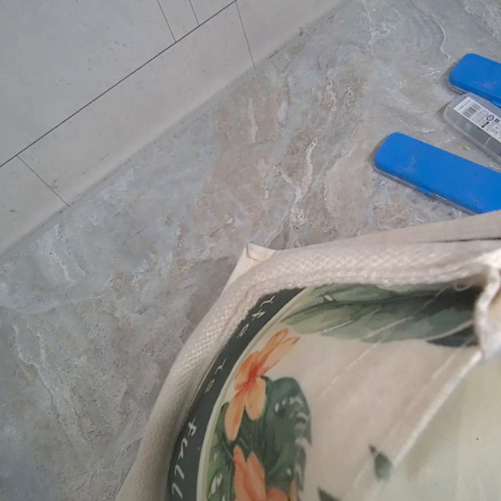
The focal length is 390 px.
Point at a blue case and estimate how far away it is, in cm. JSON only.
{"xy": [441, 174], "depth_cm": 42.6}
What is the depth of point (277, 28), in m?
0.558
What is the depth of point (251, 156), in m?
0.491
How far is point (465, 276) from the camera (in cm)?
8.4
